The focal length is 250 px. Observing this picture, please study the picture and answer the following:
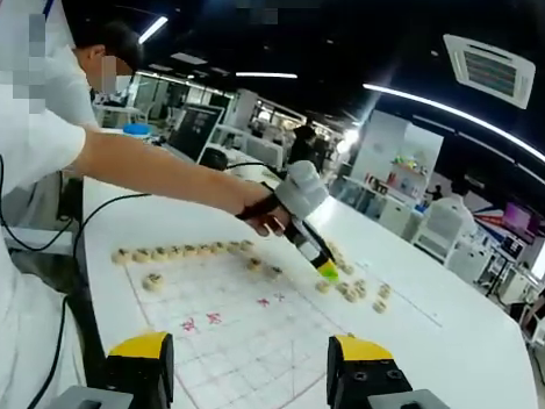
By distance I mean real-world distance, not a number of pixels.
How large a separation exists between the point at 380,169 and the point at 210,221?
4637 mm

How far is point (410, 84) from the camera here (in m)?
3.126

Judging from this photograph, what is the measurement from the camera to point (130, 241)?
1.196 feet

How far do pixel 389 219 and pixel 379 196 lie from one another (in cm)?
42.6

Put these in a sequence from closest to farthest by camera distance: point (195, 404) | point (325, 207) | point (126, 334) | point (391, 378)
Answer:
point (391, 378) → point (195, 404) → point (126, 334) → point (325, 207)

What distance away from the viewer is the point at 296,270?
468 millimetres

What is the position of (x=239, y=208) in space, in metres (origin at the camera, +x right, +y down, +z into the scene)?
(-0.053, 0.006, 0.398)

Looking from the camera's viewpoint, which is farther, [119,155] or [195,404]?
[119,155]

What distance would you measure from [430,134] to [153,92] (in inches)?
224.89

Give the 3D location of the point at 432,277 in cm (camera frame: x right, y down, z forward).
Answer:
(57.5, 23.8, 71.0)

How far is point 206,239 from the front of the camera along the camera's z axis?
1.517 ft

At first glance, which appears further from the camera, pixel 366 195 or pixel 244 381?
pixel 366 195

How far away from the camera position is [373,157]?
4.617m

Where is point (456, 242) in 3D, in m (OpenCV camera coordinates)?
(1.947, 0.338, 2.041)

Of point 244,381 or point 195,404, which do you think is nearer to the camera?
point 195,404

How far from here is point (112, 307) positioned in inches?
8.86

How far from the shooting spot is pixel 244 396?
0.610 feet

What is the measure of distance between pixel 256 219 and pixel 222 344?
0.219 meters

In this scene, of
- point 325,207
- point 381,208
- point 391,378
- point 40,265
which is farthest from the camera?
point 381,208

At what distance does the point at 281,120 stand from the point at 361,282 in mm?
5045

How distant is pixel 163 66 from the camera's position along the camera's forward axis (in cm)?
491.5

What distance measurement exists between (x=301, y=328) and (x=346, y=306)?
0.417ft

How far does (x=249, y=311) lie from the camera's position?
0.313 m
